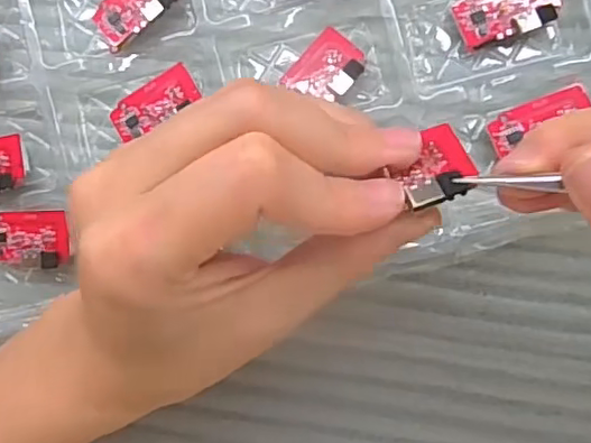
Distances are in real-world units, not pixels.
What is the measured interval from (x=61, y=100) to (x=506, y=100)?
0.17m

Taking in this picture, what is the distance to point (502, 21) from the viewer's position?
0.23m

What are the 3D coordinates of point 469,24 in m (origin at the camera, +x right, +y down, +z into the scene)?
(0.063, -0.071, 0.235)

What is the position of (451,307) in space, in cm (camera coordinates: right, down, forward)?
(5.7, 3.1, 25.3)

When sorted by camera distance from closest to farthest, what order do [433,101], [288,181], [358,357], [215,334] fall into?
[288,181], [215,334], [433,101], [358,357]

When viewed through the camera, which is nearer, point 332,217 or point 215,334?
point 332,217

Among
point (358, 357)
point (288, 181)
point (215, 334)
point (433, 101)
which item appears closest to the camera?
point (288, 181)

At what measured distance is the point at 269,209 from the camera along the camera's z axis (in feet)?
0.45

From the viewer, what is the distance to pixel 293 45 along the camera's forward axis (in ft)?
0.82

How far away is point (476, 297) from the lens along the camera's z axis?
252mm

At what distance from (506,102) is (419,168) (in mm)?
97

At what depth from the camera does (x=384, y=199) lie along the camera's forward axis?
0.500ft

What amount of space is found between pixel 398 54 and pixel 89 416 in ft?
0.51

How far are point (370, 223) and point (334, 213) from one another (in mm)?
10

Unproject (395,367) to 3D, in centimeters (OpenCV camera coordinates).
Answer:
(3.6, 5.3, 25.4)

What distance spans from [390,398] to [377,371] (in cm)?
1.1

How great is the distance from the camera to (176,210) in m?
0.14

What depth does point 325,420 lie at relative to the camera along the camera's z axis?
0.26 metres

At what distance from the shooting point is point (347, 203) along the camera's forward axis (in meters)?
0.15

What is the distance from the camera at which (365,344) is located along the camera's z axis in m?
0.25

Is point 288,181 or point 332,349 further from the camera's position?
point 332,349

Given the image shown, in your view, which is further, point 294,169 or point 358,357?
point 358,357

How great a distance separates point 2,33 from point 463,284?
0.688 ft
